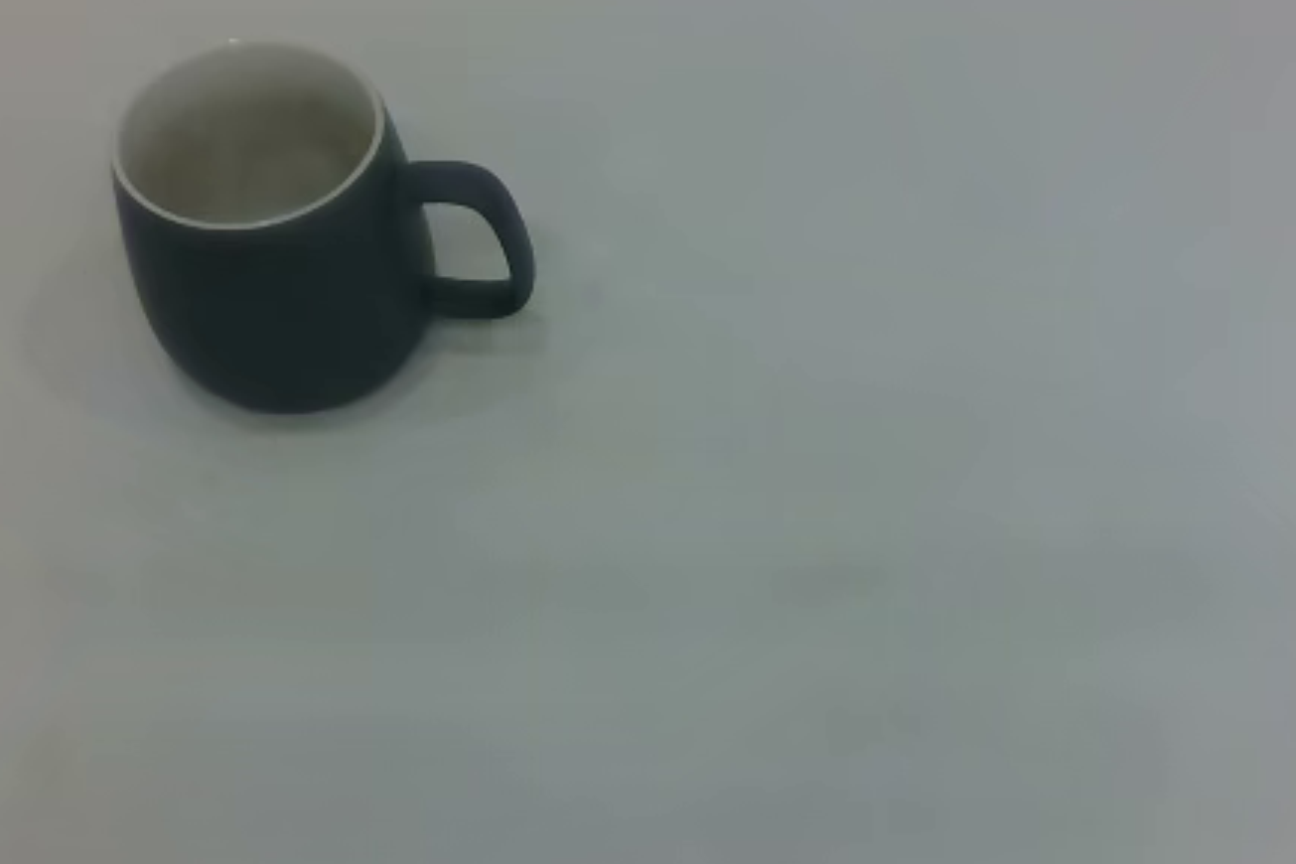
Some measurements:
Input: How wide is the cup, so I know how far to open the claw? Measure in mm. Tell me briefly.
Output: Something like 94mm.
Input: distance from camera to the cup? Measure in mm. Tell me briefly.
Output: 560mm, roughly.
